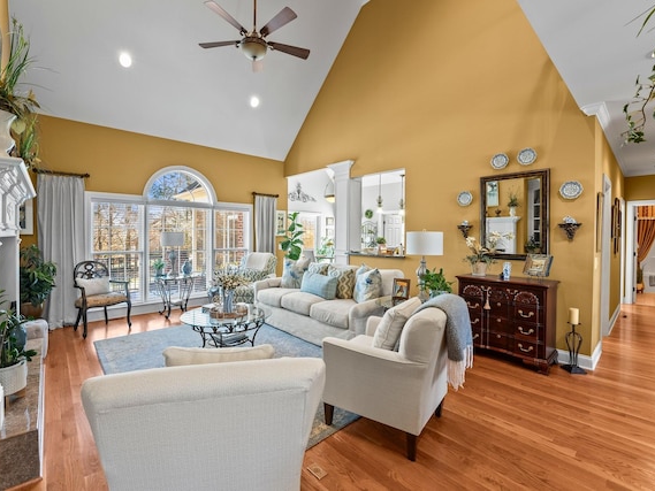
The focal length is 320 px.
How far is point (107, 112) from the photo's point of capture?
4975 millimetres

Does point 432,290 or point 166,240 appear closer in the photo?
point 432,290

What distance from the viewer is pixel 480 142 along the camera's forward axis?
4238 mm

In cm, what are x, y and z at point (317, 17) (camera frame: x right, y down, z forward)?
(-18, -374, 527)

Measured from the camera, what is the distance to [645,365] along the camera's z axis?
361cm

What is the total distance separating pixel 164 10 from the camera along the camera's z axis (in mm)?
4249

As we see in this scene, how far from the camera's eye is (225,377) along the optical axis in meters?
1.07

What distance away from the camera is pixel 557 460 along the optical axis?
2063mm

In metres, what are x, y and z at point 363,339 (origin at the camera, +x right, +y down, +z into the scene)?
(0.29, 0.79, 2.69)

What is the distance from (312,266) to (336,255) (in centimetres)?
152

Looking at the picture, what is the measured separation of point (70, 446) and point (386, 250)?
483 centimetres

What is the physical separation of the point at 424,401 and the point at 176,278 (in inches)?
181

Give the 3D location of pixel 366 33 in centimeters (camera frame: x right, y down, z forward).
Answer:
(68, -371, 565)

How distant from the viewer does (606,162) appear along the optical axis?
4.10 metres

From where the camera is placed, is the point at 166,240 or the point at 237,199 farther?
the point at 237,199

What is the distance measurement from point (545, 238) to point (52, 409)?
5.07 meters

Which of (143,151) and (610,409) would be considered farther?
(143,151)

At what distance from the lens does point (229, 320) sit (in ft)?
10.7

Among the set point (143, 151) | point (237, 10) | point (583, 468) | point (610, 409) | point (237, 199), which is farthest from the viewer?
point (237, 199)

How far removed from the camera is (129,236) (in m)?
5.47

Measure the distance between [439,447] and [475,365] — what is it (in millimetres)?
1657

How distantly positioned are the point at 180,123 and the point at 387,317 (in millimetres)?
5330

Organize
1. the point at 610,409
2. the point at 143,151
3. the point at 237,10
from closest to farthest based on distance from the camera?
the point at 610,409 → the point at 237,10 → the point at 143,151
